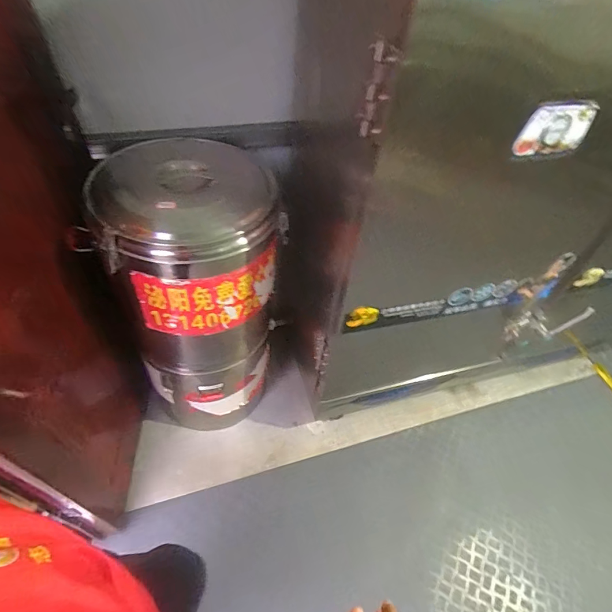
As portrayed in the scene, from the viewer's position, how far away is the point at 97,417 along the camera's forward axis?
1086 mm

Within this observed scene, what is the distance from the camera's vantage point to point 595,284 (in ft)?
3.66

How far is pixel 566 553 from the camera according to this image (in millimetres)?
1235

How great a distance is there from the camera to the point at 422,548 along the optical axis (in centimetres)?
121.2

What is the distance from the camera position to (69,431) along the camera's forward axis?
1.05 metres

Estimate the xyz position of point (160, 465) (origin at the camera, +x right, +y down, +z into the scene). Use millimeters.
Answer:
(-495, 542, 1286)

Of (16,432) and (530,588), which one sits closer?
(16,432)

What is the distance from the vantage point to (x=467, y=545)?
1.22 metres

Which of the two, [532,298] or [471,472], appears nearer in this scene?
[532,298]

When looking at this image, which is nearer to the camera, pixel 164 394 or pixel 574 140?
pixel 574 140

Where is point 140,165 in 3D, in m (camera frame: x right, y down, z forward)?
(-0.416, -0.354, 0.952)

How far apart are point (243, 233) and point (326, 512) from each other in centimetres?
99.6

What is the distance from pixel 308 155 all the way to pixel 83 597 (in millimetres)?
1100

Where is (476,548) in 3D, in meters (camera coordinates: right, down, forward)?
(0.547, 0.780, 1.219)

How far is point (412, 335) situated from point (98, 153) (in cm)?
104.3

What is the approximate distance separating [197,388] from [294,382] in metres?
0.41

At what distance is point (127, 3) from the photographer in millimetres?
573

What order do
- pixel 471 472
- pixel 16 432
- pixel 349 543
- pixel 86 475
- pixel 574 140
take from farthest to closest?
pixel 471 472, pixel 349 543, pixel 86 475, pixel 16 432, pixel 574 140

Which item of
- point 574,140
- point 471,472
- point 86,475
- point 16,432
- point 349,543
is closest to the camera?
point 574,140

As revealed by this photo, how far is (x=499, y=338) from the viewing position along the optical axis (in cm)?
120.7

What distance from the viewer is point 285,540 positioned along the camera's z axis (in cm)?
121.9

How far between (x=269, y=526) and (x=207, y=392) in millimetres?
495

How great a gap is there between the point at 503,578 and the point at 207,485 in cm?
97.6
